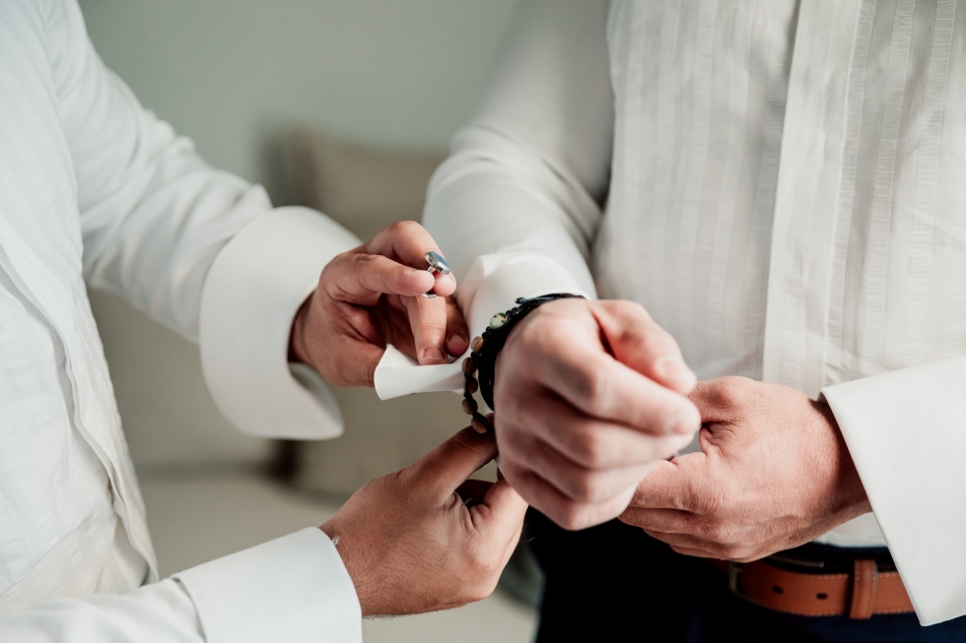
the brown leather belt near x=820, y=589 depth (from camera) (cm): 43.0
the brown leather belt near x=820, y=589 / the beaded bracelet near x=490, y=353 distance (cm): 23.4
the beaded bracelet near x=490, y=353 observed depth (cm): 34.9
